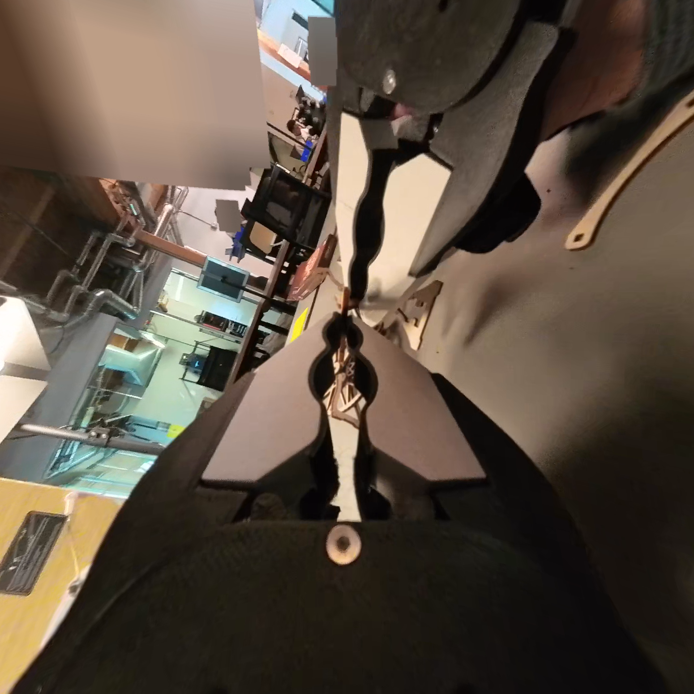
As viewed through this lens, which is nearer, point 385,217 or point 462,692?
point 462,692

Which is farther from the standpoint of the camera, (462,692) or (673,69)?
(673,69)

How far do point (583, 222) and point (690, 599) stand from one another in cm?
12.0

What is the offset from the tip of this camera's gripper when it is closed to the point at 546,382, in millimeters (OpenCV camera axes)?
(76, 29, -40)

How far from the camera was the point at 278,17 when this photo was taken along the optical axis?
16.173 feet

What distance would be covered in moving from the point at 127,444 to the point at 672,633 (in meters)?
0.79

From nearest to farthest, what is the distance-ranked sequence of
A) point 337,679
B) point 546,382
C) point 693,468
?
point 337,679, point 693,468, point 546,382

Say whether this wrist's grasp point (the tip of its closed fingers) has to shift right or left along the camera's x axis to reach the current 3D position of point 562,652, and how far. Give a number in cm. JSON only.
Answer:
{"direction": "right", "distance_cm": 2.9}

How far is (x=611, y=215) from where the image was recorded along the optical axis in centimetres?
11.1

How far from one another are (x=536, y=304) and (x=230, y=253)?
196.65 inches

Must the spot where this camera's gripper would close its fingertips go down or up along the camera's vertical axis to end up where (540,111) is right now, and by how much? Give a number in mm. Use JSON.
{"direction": "up", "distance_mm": 45}

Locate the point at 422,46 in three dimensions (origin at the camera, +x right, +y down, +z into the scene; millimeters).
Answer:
(21, -82, 80)

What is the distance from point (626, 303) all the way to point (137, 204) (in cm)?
556.0

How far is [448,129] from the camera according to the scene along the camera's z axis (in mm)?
85

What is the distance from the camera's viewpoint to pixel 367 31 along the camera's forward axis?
3.62 inches

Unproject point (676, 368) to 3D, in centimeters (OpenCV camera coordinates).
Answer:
(9.1, 0.6, 8.1)

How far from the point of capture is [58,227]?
3.76 meters

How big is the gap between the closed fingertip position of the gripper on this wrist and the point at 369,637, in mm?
125

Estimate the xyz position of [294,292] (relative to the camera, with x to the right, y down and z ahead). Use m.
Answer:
(-0.123, -0.128, 0.683)

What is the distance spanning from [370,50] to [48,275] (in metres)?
5.27

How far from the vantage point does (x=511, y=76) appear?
6.9cm

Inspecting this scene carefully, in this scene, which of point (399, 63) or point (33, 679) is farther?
point (399, 63)

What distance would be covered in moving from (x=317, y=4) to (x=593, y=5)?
22.985 ft

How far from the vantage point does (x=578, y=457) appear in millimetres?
94

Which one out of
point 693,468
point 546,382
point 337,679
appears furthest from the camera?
point 546,382

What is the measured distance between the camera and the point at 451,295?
18.2 cm

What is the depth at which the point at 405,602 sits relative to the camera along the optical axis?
4.4 centimetres
